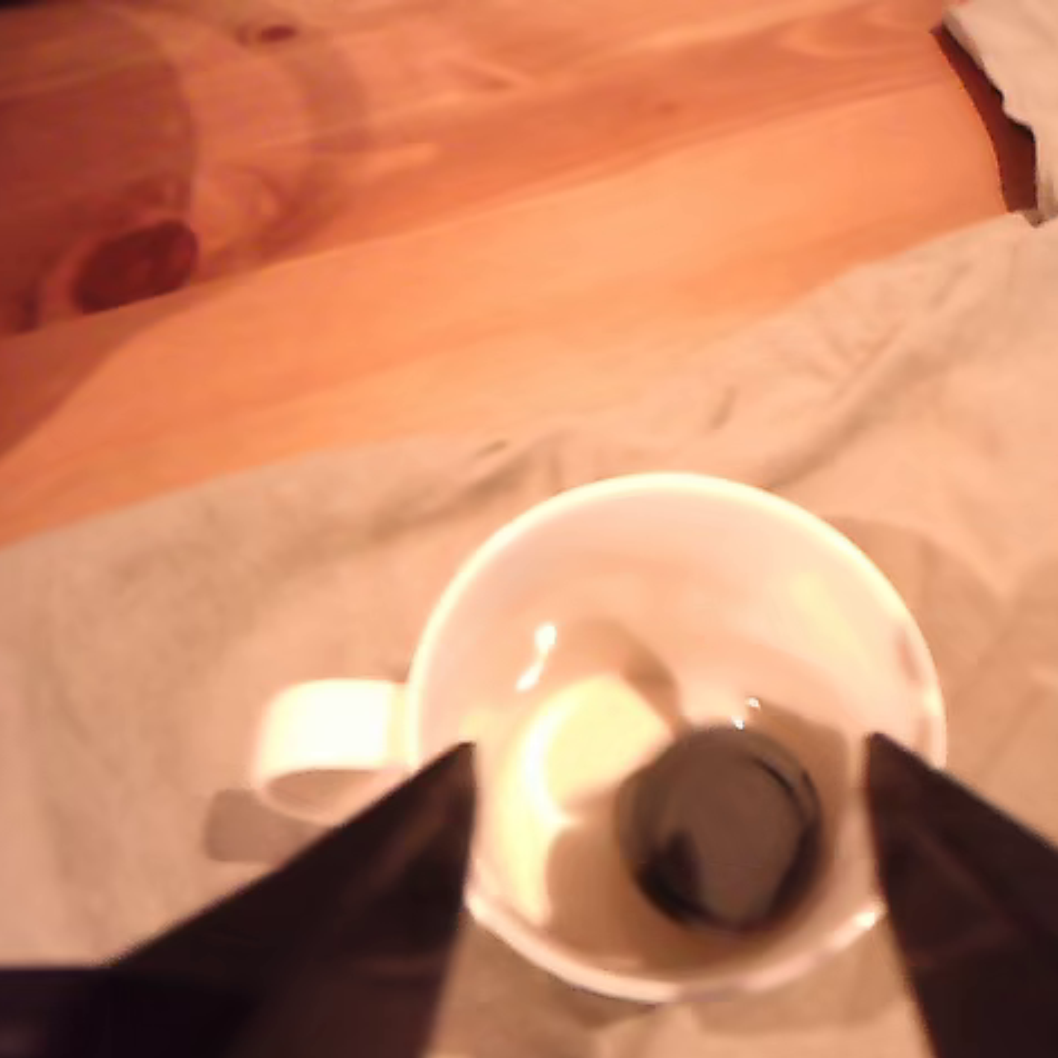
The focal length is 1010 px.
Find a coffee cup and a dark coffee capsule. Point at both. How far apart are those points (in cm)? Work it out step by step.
Coffee cup: pixel (652, 605), depth ≈ 18.4 cm
Dark coffee capsule: pixel (721, 817), depth ≈ 17.7 cm
Gap in the image plane ≈ 3.9 cm
Depth gap = 18.4 - 17.7 = 0.7 cm
Total distance = √(gap in the image plane² + depth gap²) = √(3.9² + 0.7²) = 4.0 cm
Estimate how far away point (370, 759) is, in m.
0.156
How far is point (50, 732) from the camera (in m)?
0.216
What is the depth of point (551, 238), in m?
0.301
